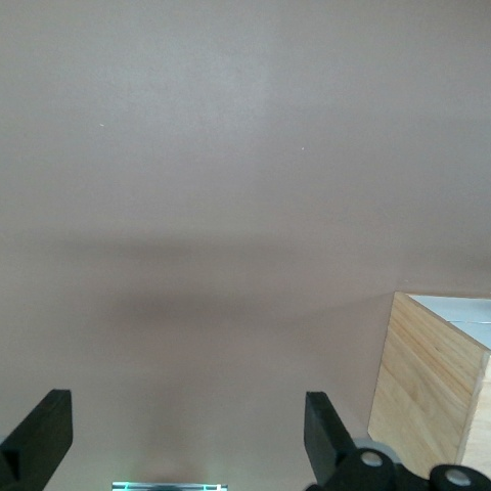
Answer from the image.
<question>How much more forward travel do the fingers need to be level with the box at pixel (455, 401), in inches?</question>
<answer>12</answer>
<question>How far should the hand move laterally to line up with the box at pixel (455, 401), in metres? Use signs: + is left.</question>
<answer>-0.30</answer>
